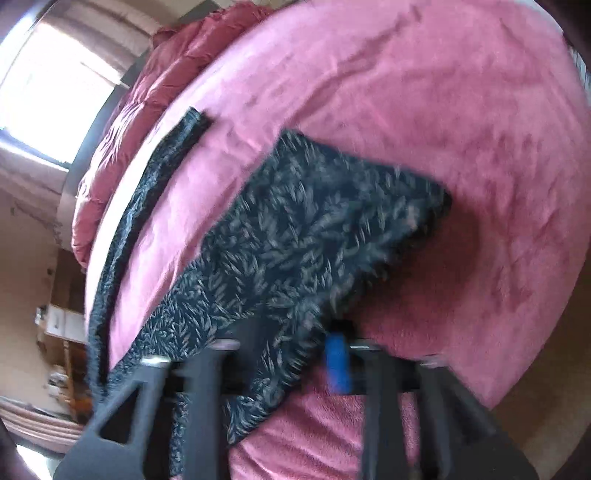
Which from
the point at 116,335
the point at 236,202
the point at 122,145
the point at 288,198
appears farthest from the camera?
the point at 122,145

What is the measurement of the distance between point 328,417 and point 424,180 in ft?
0.438

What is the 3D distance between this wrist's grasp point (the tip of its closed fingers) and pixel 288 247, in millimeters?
38

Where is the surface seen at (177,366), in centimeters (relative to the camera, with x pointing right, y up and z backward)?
(-4.3, -4.3, -6.7)

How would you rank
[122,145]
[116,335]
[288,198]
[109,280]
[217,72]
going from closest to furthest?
[288,198] → [116,335] → [109,280] → [217,72] → [122,145]

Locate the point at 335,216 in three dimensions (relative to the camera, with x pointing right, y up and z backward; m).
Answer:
(0.022, 0.017, -0.123)

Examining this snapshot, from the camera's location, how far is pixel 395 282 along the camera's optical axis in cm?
10.6

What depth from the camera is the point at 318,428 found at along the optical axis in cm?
9.5

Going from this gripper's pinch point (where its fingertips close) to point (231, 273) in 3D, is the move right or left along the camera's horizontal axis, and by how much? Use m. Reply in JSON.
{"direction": "left", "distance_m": 0.047}

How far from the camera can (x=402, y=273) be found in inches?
4.17

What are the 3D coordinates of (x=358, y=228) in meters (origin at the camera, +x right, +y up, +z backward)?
(0.031, 0.010, -0.111)

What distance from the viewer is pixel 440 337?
0.085m

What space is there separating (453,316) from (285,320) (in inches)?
3.34

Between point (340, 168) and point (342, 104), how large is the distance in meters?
0.092

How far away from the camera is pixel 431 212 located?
0.091 m

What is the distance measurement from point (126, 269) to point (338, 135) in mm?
393

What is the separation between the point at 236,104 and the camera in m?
0.290

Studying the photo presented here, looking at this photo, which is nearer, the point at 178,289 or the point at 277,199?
the point at 277,199

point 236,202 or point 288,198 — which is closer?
point 288,198

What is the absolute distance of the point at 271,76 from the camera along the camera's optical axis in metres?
0.272

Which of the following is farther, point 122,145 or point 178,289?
point 122,145

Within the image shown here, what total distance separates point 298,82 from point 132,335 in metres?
0.402

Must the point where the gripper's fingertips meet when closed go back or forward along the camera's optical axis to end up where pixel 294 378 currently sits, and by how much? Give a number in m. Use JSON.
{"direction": "back", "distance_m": 0.026}

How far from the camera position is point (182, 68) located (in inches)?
27.88

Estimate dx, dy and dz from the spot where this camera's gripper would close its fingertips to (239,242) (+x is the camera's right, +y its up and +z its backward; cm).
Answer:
(-4.3, 4.0, -3.5)

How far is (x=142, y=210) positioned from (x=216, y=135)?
0.591 feet

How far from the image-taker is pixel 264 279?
0.462ft
